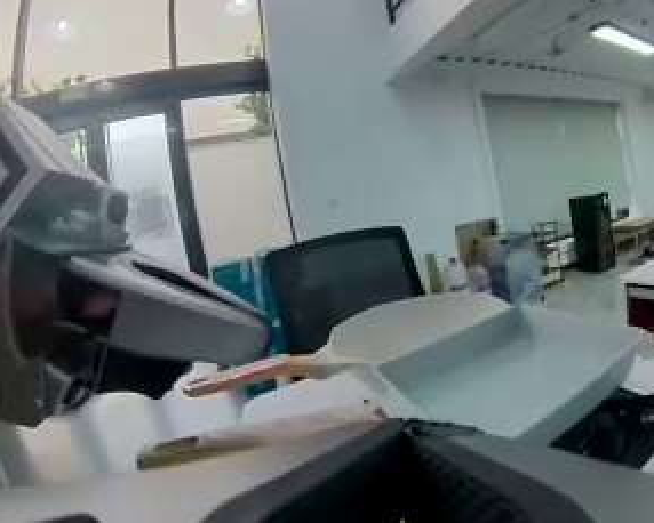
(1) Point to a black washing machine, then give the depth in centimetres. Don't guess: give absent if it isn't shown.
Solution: absent
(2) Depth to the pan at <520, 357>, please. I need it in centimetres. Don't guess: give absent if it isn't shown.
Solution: 32 centimetres
